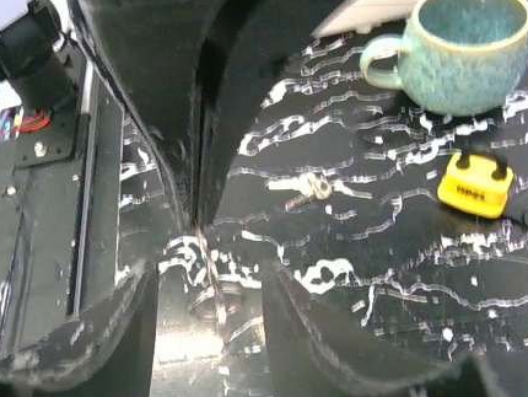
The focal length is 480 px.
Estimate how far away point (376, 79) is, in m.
0.452
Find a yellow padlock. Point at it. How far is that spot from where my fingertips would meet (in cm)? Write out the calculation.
Where the fingertips would meet: pixel (210, 262), depth ≈ 14.9 cm
Yellow padlock: pixel (474, 187), depth ≈ 36.8 cm
Ahead = object depth − fingertip depth = 36.8 − 14.9 = 21.9 cm
Right of the fingertips ≈ 20.1 cm
Down from the fingertips ≈ -2.9 cm
Distance = √(ahead² + right² + down²) = √(21.9² + 20.1² + (-2.9)²) = 29.9 cm
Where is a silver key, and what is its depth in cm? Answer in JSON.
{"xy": [318, 184], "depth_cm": 44.1}
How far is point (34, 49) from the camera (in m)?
0.484
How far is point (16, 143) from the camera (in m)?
0.553
